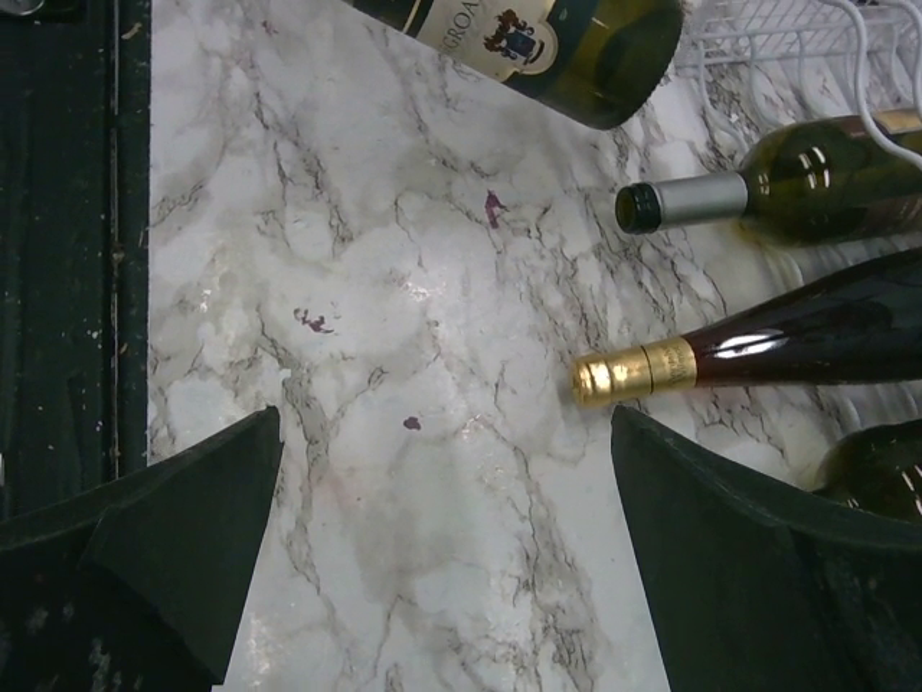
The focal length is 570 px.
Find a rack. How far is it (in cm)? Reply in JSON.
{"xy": [814, 58], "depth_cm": 43.5}
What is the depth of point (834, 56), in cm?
43.8
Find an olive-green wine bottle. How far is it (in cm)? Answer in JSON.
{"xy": [875, 464], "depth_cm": 27.5}
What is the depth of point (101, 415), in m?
0.30
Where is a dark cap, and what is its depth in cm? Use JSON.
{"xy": [638, 212], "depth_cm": 31.0}
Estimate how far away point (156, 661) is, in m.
0.09
